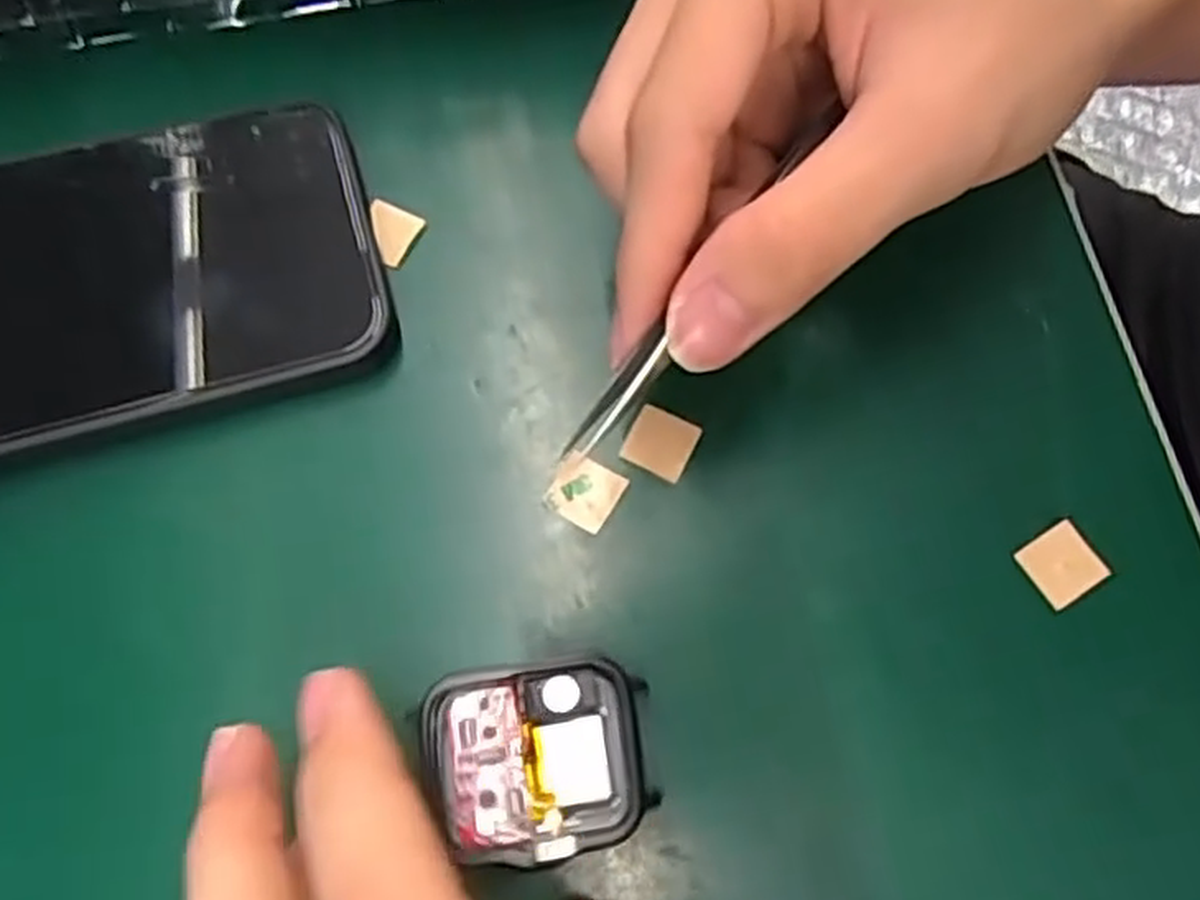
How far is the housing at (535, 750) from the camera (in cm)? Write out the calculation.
Edge pixels: (421, 760), (643, 760)
Real size ≈ 4.5 cm
Size in the image = 643 − 421 = 222 px
Focal length ≈ 960 px
Distance = focal length × real size / size in the image = 960 × 4.5 / 222 = 19.5 cm
